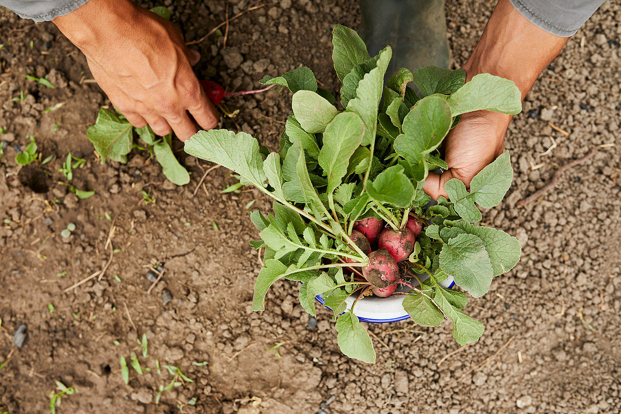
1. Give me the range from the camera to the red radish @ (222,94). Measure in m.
0.673 metres
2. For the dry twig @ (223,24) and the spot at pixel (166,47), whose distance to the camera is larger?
The dry twig @ (223,24)
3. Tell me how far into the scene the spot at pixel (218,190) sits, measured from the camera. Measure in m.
0.697 metres
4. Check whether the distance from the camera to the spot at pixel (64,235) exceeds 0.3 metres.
Yes
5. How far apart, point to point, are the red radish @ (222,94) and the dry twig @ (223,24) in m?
0.102 metres
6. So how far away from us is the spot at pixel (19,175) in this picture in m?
0.715 metres
